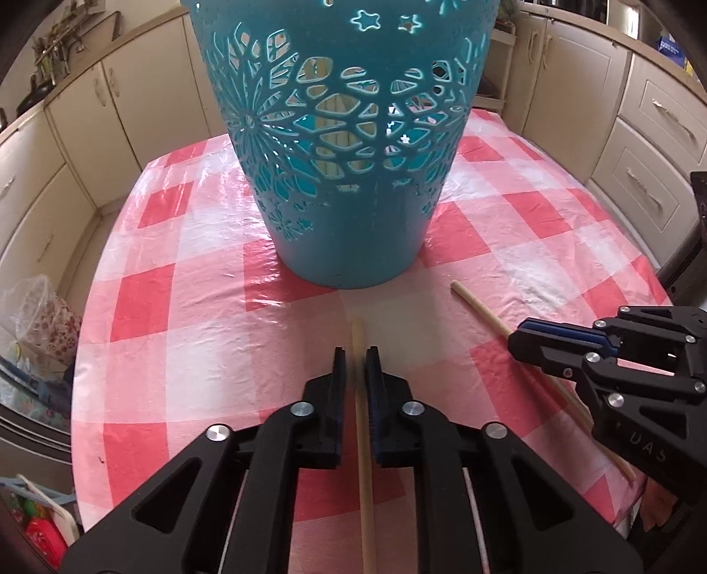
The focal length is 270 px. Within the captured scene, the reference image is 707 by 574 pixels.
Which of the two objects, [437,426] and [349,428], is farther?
[349,428]

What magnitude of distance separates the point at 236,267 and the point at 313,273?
0.192 ft

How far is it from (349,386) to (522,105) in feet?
3.643

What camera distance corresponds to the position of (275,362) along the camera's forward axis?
0.137 metres

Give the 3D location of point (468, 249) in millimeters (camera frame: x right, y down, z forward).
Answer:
(82, -26, 179)

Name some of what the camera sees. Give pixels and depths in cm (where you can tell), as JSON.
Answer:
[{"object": "red-and-white checked tablecloth", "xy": [177, 331], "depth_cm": 14.4}, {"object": "teal cut-out basket", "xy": [354, 221], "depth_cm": 11.4}, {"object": "plastic bag", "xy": [36, 318]}]

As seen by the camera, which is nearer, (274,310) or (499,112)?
(274,310)

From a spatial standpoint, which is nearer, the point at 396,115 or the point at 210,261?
the point at 396,115

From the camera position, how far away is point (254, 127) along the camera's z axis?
3.23 inches

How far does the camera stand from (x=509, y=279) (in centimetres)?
16.2

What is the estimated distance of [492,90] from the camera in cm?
75.6

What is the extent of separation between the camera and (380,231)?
0.123 metres

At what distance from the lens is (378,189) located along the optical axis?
10.0 centimetres

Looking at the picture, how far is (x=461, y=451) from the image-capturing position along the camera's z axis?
6.3 centimetres

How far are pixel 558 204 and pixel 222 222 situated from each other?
0.324 metres

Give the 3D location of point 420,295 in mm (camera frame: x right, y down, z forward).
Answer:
(41, 5, 159)

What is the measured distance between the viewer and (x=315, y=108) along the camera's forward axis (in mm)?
70

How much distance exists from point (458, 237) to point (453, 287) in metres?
0.047
